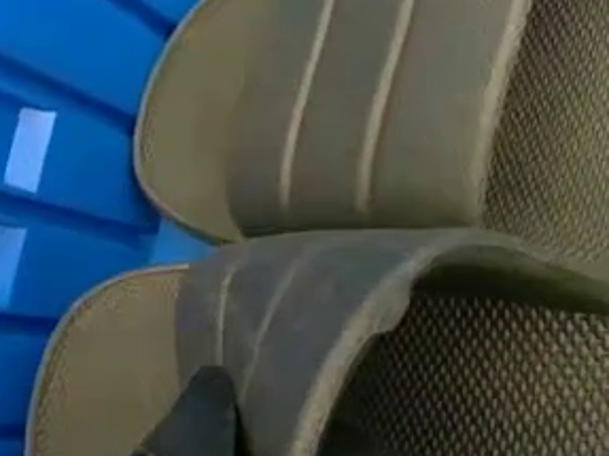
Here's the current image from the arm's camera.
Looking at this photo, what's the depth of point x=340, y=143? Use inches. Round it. About 6 in from the camera.
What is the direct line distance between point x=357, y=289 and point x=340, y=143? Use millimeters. roughly 57 mm
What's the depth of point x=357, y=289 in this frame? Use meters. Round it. Roughly 0.09 m from the viewpoint.
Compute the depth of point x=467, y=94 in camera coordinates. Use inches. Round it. Depth: 5 in.
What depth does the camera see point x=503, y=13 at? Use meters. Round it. The camera is 0.12 m from point x=503, y=13.
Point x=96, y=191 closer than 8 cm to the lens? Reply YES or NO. NO
